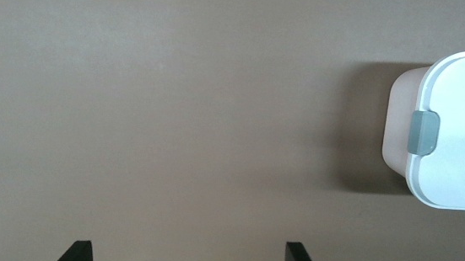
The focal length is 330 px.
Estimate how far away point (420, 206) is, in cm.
64.1
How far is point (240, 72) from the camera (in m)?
0.610
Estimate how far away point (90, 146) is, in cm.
64.2
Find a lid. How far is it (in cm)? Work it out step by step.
Position in the image: (442, 138)
Opposite edges: (441, 60), (441, 208)
Span in pixels = 208 - 60 = 148 px
True span ≈ 22.1 cm
Depth = focal length · true span / span in pixels = 330 · 22.1 / 148 = 49.3 cm
